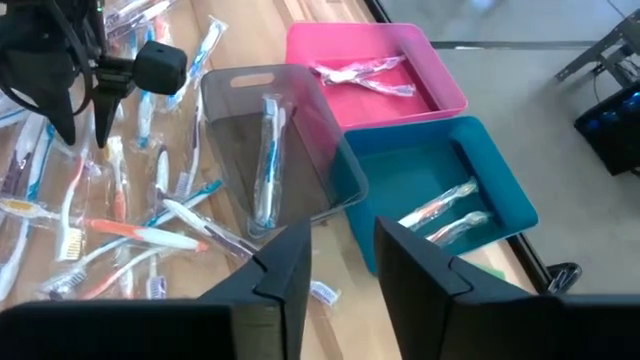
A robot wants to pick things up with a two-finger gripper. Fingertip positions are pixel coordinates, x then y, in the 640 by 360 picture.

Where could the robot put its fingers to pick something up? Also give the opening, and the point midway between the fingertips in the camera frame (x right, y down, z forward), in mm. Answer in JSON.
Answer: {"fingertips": [[310, 306], [334, 281]], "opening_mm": 40, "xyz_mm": [5, 131, 367]}

